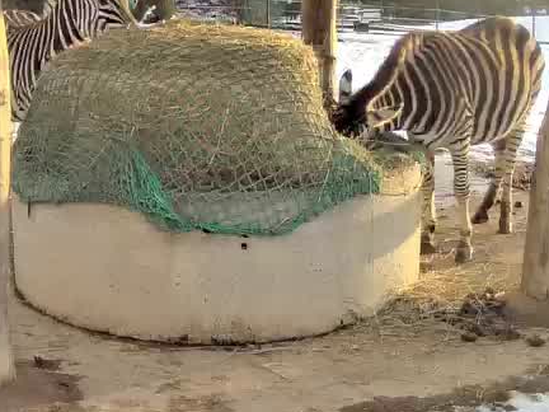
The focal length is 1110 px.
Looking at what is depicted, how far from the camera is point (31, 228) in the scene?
6.53 metres

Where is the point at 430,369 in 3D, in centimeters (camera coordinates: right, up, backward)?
(78, -83, -584)

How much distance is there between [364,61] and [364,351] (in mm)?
13587

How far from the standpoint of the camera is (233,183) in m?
6.22

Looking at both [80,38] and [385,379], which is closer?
[385,379]

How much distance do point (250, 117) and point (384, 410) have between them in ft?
6.08

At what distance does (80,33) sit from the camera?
30.3 feet

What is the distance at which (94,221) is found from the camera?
613 centimetres

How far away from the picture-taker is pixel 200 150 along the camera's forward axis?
20.4 feet

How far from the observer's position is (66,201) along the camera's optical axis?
20.4ft

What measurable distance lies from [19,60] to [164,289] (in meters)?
4.24

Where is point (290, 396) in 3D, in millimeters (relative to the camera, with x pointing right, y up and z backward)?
(67, -910, -5424)

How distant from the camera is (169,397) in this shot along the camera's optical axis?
532cm

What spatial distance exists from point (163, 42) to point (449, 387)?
103 inches

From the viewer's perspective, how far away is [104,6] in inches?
361

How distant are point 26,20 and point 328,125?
5.27 metres

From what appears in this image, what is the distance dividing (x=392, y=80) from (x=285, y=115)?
188 centimetres

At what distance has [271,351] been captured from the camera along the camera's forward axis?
19.9 feet

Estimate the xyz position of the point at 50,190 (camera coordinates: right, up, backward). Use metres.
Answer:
(-1.29, 0.09, -6.29)

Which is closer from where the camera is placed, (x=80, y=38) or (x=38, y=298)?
(x=38, y=298)
